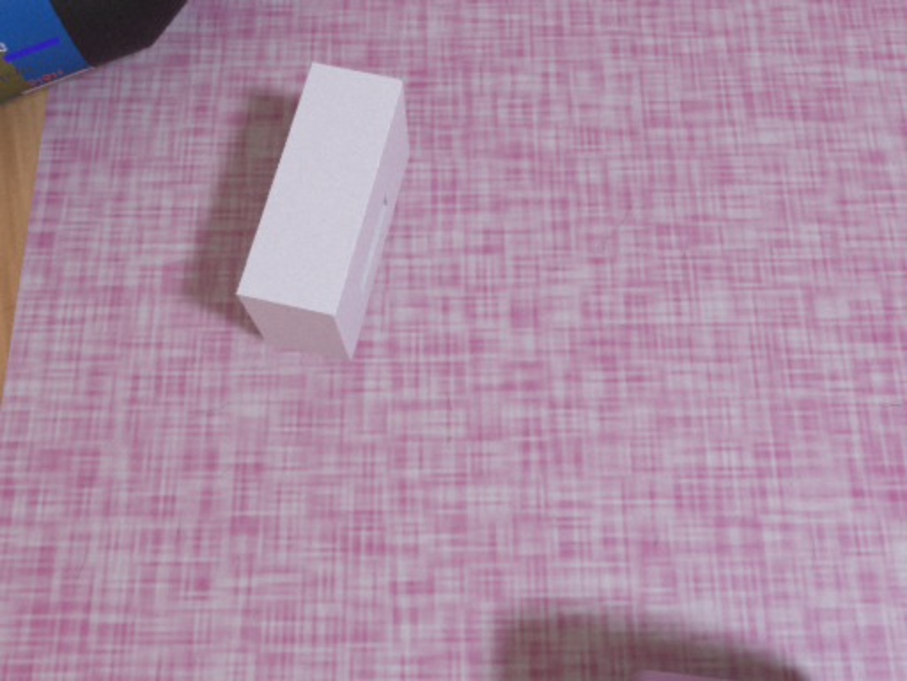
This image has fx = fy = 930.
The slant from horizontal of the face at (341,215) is 0°.
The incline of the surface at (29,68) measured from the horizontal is 84°.
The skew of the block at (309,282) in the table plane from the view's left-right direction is 77°.
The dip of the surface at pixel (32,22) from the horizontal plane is 71°.
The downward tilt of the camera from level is 72°.
